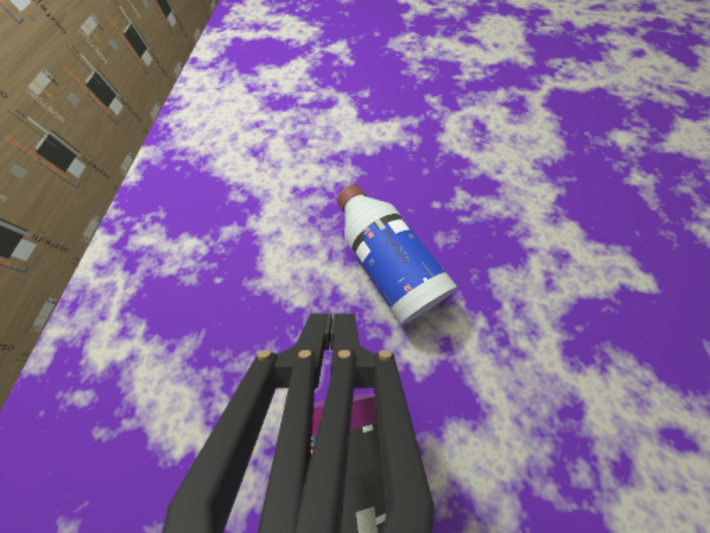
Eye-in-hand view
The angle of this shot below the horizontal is 67°.
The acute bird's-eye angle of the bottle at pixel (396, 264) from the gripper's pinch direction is 60°.
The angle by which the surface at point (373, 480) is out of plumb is 62°.
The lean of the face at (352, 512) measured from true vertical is 86°.
